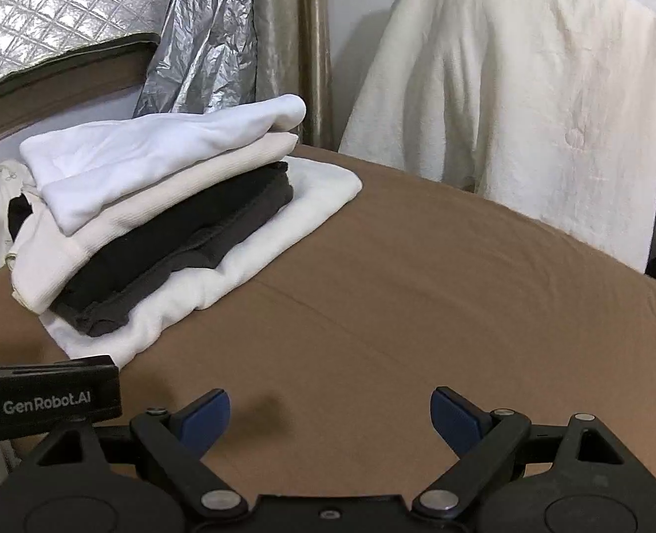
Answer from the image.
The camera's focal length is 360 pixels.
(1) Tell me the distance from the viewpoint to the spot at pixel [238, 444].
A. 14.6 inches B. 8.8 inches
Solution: B.
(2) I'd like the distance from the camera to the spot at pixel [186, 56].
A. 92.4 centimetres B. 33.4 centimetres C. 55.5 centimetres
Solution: A.
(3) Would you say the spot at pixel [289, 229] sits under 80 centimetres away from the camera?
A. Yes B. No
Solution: A.
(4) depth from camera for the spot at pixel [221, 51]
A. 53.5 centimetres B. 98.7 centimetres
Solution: B.
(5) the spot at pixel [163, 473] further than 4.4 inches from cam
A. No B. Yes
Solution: A.
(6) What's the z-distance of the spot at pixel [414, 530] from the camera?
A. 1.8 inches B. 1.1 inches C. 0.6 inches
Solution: A.
